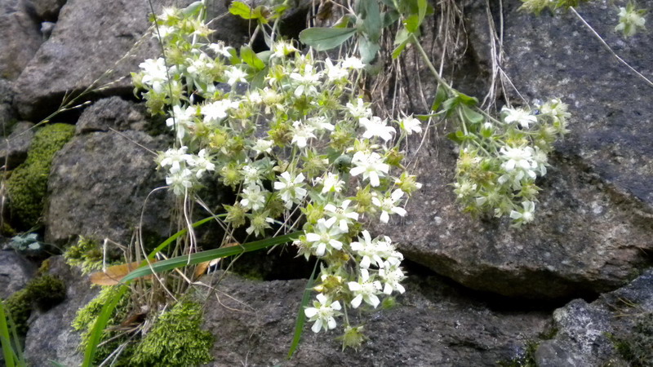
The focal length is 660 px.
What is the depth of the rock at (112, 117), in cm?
52.6
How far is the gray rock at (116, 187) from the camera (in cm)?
49.3
